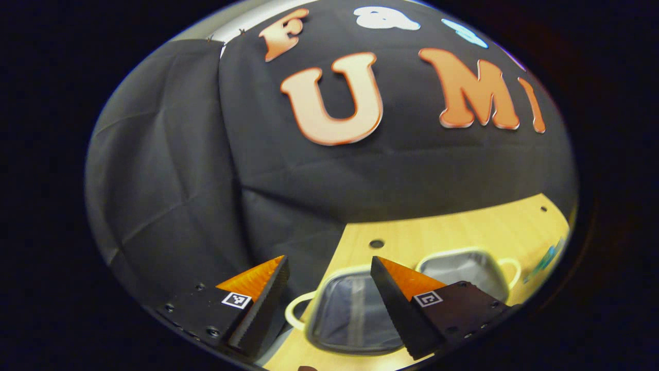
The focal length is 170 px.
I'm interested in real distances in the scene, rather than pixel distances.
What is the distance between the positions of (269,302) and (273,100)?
573 millimetres

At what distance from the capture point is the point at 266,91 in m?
0.429

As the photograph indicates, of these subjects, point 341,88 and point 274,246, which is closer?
point 341,88

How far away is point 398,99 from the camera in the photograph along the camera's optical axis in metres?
0.375

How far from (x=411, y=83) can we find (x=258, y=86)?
1.589ft

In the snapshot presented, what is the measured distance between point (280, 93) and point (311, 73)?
0.404ft

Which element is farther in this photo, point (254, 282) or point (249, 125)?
point (249, 125)

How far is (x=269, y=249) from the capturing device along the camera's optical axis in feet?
2.232

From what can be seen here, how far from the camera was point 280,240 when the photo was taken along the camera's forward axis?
682 millimetres

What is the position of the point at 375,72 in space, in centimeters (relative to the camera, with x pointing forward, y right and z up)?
(34.0, 13.1, 37.0)

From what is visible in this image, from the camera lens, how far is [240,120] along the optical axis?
51.3cm

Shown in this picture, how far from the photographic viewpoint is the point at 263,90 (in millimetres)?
429

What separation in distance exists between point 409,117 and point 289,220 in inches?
24.44

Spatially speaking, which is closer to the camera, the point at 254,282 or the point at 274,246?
the point at 254,282

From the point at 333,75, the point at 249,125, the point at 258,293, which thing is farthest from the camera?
the point at 249,125

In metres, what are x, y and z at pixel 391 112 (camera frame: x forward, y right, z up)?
(0.401, 0.180, 0.250)

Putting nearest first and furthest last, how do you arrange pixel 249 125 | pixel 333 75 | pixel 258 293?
pixel 258 293, pixel 333 75, pixel 249 125

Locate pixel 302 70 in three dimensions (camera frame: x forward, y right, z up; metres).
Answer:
(0.369, -0.078, 0.405)

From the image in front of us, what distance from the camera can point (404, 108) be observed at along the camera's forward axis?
388 millimetres

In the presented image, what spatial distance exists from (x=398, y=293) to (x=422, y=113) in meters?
0.504

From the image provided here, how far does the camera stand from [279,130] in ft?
1.679

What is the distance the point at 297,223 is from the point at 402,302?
2.072 feet

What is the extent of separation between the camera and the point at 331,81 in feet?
1.253
